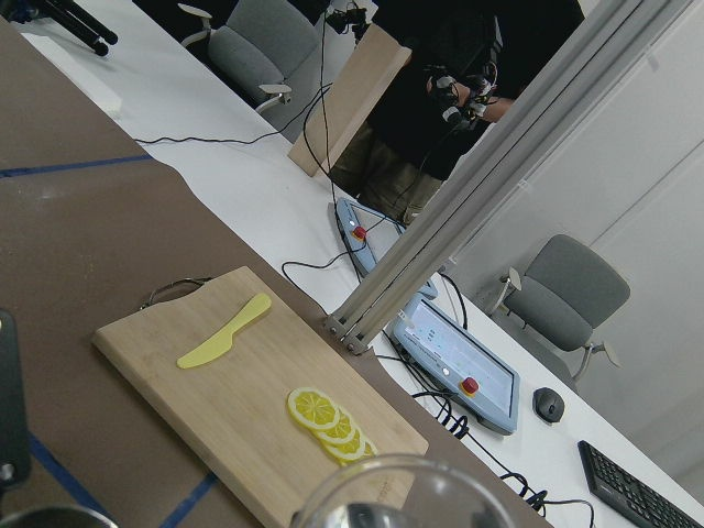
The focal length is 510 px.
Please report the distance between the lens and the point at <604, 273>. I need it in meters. Roughly 2.233 meters from the viewpoint.
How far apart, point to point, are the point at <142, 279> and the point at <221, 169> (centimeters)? It comes to 56.1 centimeters.
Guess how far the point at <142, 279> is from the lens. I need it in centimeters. Depth: 57.1 centimeters.
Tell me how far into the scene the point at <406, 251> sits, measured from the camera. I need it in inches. Depth: 24.6 inches.
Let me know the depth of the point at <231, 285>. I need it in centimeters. Around 62.5 centimeters.
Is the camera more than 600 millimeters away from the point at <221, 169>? yes
